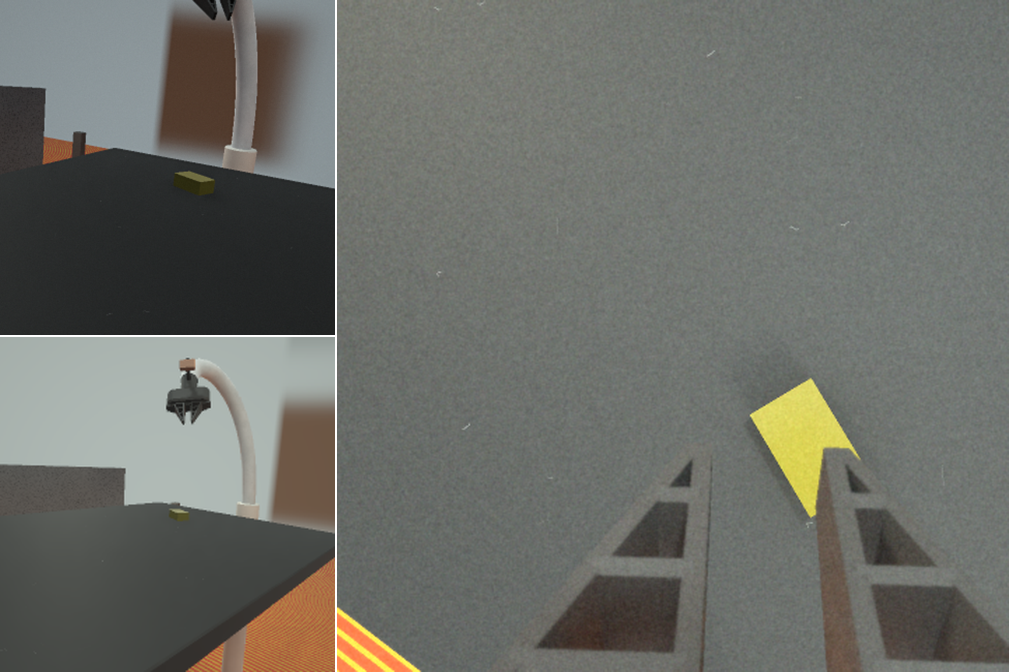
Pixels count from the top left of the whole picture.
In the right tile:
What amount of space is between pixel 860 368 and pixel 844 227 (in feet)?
0.259

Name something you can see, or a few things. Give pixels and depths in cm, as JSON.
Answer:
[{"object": "block", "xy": [800, 437], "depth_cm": 38.5}]

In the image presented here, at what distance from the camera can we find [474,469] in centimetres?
44.0

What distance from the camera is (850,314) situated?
40.8cm

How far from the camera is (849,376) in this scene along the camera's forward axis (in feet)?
1.329

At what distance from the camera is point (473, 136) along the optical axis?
1.503 feet

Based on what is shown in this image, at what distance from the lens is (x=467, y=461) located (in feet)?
1.447

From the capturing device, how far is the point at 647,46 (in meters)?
0.443

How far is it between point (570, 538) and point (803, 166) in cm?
24.5

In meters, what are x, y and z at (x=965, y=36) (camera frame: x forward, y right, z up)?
(0.409, 0.163, 0.167)

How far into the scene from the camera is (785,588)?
402 mm

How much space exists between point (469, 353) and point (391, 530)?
109mm

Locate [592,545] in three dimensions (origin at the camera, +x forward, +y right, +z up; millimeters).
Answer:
(423, -44, -116)

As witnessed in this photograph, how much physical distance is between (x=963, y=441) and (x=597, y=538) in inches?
8.12

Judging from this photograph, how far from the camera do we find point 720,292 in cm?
42.2
